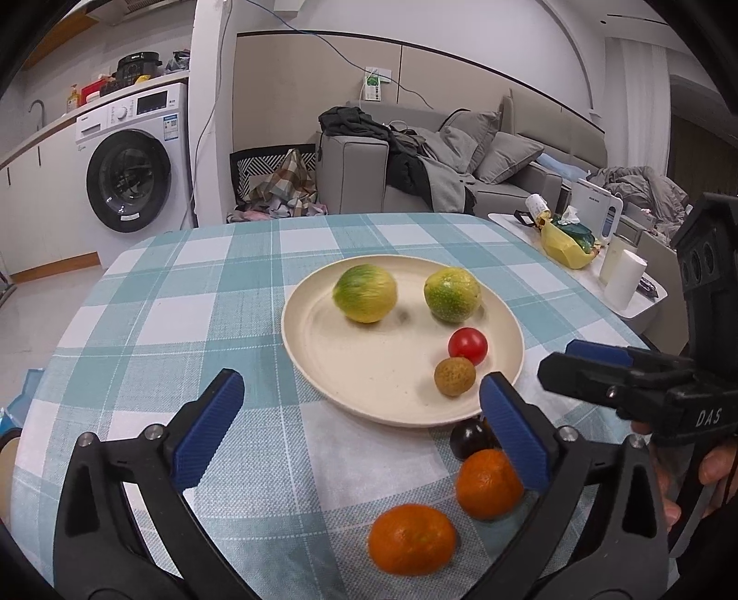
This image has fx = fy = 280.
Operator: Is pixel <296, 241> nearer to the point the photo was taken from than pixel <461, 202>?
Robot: Yes.
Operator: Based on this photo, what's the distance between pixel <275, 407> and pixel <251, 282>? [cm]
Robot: 19.8
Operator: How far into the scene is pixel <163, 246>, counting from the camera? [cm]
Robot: 43.6
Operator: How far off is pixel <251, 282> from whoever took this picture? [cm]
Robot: 36.1
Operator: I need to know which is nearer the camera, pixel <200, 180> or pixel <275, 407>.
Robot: pixel <275, 407>
